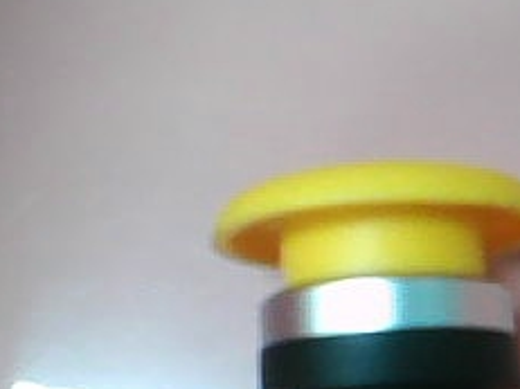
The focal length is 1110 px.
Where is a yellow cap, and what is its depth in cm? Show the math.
Location: (392, 219)
Edge pixels: (379, 163), (385, 276)
Size in the image = sqrt((385 - 379)**2 + (276 - 163)**2) = 113 px
Physical size ~ 1.1 cm
Distance from the camera = focal length * physical size / size in the image = 1110 * 1.1 / 113 = 10.8 cm
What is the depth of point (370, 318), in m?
0.109
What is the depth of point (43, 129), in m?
0.158
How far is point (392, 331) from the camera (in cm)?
10.9
